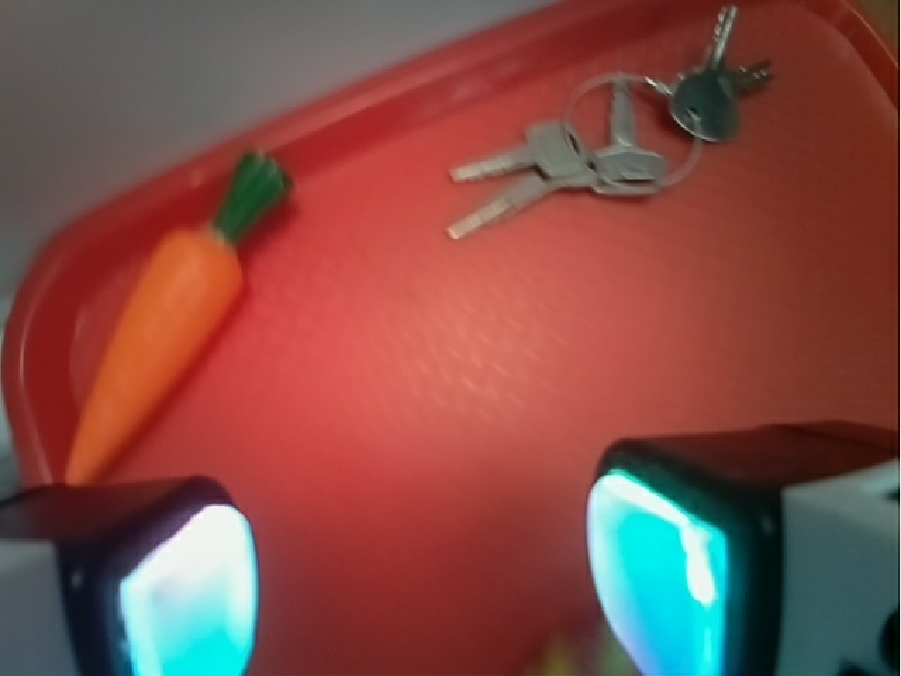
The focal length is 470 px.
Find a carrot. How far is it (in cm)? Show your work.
Position in the image: (186, 292)
Opposite edges: (130, 299), (206, 341)
Size in the image = sqrt((206 - 130)**2 + (341 - 299)**2) = 87 px
Physical size ~ 3.0 cm
Depth = focal length * physical size / size in the image = 470 * 3.0 / 87 = 16.2 cm
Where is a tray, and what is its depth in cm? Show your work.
Position in the image: (408, 400)
Opposite edges: (380, 76), (586, 567)
Size in the image = sqrt((586 - 380)**2 + (567 - 76)**2) = 532 px
Physical size ~ 18.9 cm
Depth = focal length * physical size / size in the image = 470 * 18.9 / 532 = 16.7 cm
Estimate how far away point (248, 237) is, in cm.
17.3
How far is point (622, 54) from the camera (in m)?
0.18
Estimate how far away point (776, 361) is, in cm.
16.1
